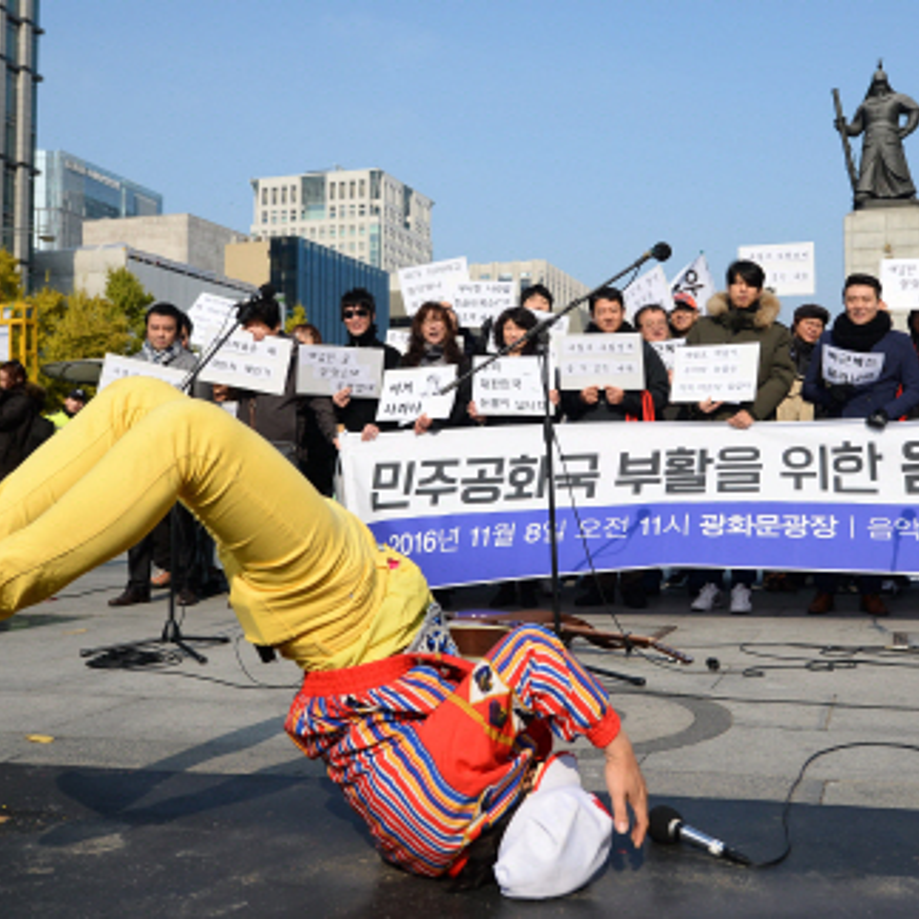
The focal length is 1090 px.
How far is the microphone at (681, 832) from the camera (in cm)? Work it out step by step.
Edge pixels: (648, 832), (750, 860)
Actual size across the line of sight ≈ 27.4 cm
Size in the image = √((750 − 648)² + (860 − 832)²) = 106 px
Depth = focal length × actual size / size in the image = 1090 × 27.4 / 106 = 281.8 cm
